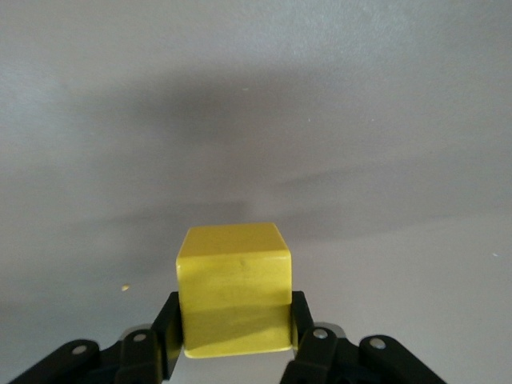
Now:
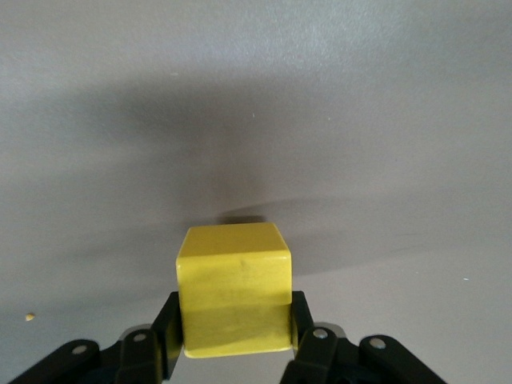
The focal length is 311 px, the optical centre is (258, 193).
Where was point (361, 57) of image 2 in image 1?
[401, 67]
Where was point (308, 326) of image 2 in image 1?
on the gripper
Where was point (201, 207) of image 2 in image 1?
[265, 195]
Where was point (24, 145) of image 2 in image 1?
[127, 149]
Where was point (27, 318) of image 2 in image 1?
[124, 288]
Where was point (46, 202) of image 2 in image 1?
[142, 194]
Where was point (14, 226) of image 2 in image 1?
[117, 213]
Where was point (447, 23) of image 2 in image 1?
[477, 35]
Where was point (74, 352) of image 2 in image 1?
on the gripper
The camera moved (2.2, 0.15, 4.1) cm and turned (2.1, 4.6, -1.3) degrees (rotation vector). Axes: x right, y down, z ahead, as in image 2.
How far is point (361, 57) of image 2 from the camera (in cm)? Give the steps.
Same point in image 1: (401, 67)
Lens distortion: small
With the camera's turn undone = (401, 67) rotated by (-2.1, -4.6, 1.3) degrees = (373, 87)
Disparity in y = 87 - 57 = 30 px
Pixels from centre = 87 - 193 = -106 px
Depth = (focal length × move down - pixels from centre × move ahead) / disparity = (311 × 0.15 - (-106) × 4.1) / 30 = (46.65 - (-434.6)) / 30 = 481.25 / 30 = 16.0 cm
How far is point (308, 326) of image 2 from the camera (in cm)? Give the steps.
Same point in image 1: it moves with the camera, so can't triangulate
Depth by eye ≈ 12.3 cm
